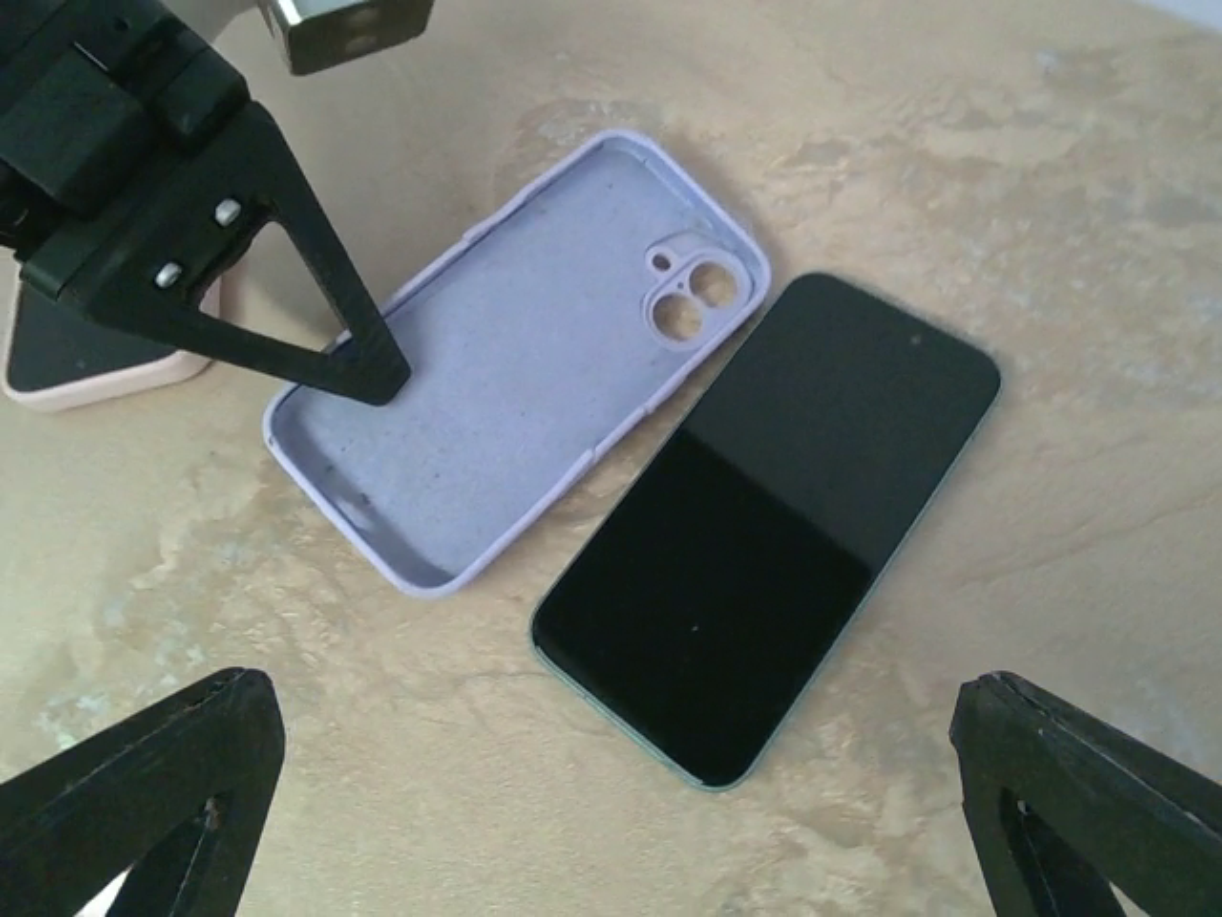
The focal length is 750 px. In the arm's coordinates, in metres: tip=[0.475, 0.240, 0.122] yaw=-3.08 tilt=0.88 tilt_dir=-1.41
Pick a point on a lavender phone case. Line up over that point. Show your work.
Lavender phone case: at (541, 354)
Where the gripper would land: (666, 750)
Offset right in the picture ≈ -0.037 m
Offset up in the picture ≈ 0.114 m
Picture right, in the arm's axes = (cos(yaw), sin(yaw)) = (cos(-3.08), sin(-3.08)) = (-0.998, -0.062)
Picture up, in the arm's axes = (-sin(yaw), cos(yaw)) = (0.062, -0.998)
Move = offset right · picture right + offset up · picture up = -0.037 · (-0.998, -0.062) + 0.114 · (0.062, -0.998) = (0.044, -0.111) m
Goal = tip + move = (0.475, 0.240) + (0.044, -0.111) = (0.519, 0.129) m
Length of the move = √(0.044² + (-0.111)²) = 0.119 m
Lined up before the move (within 0.02 m)? 0.119 ≥ 0.02, so no
